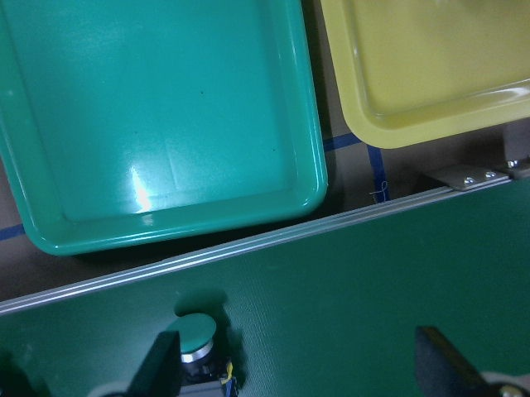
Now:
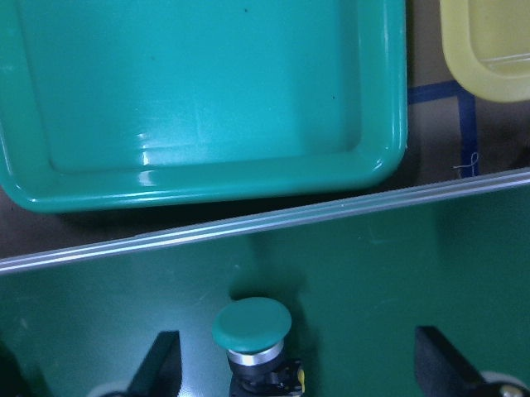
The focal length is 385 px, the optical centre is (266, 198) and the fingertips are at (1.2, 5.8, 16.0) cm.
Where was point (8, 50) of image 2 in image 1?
[25, 134]
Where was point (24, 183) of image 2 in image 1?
[46, 234]
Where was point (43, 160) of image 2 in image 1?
[58, 214]
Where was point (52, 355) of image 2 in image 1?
[53, 369]
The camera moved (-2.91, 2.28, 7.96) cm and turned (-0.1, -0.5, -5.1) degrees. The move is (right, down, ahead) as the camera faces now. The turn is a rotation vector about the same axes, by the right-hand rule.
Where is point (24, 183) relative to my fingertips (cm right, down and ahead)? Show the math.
In image 1: (46, 234)
Lens distortion: small
With the camera's turn undone = (46, 234) rotated by (0.1, 0.5, 5.1) degrees = (48, 214)
Parallax in y = 214 - 183 = 31 px
Pixels from centre = 214 - 198 = 16 px
Depth = (focal length * move down - pixels from centre * move ahead) / parallax = (385 * 2.28 - 16 * 7.96) / 31 = (877.8 - 127.36) / 31 = 750.44 / 31 = 24.2 cm
Right of the camera = (x - centre x) * depth / focal length = (24 - 266) * 24.2 / 385 = -15.2 cm
Down from the camera = (y - centre y) * depth / focal length = (183 - 198) * 24.2 / 385 = -0.9 cm
From the fingertips = (right, down, depth) - fingertips = (-15.2, -0.9, 24.2) - (1.2, 5.8, 16.0) = (-16.4, -6.7, 8.2) cm
If I closed now, would that point be between the fingertips? no
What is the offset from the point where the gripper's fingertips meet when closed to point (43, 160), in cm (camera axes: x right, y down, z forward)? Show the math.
In image 1: (58, 214)
Lens distortion: small
With the camera's turn undone = (58, 214) rotated by (0.1, 0.5, 5.1) degrees = (62, 195)
Parallax in y = 195 - 160 = 35 px
Pixels from centre = 195 - 198 = -3 px
Depth = (focal length * move down - pixels from centre * move ahead) / parallax = (385 * 2.28 - (-3) * 7.96) / 35 = (877.8 - (-23.88)) / 35 = 901.68 / 35 = 25.8 cm
Right of the camera = (x - centre x) * depth / focal length = (43 - 266) * 25.8 / 385 = -14.9 cm
Down from the camera = (y - centre y) * depth / focal length = (160 - 198) * 25.8 / 385 = -2.5 cm
From the fingertips = (right, down, depth) - fingertips = (-14.9, -2.5, 25.8) - (1.2, 5.8, 16.0) = (-16.1, -8.3, 9.8) cm
If I closed now, would that point be between the fingertips? no
